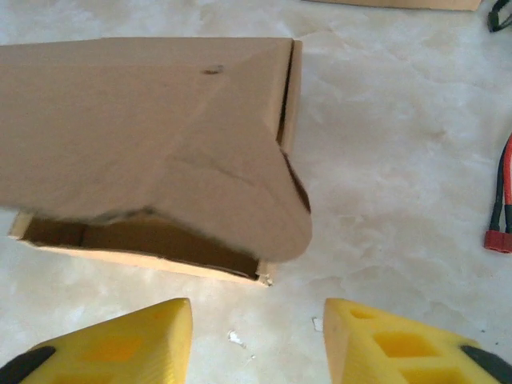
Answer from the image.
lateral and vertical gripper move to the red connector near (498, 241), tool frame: 5.7 in to the right and 1.3 in down
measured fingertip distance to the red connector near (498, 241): 6.7 in
